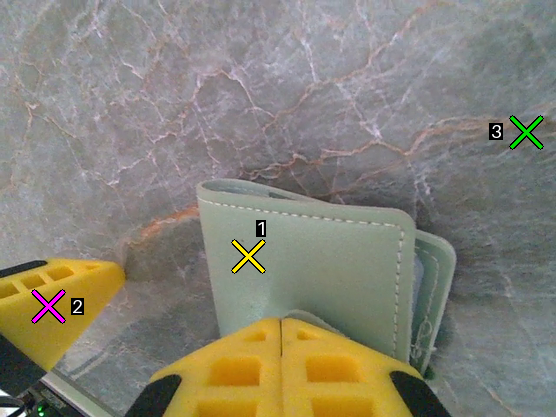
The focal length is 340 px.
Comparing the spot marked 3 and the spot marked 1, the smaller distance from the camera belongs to the spot marked 3.
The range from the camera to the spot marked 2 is 16.1 centimetres.
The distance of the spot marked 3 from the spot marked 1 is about 7.6 centimetres.
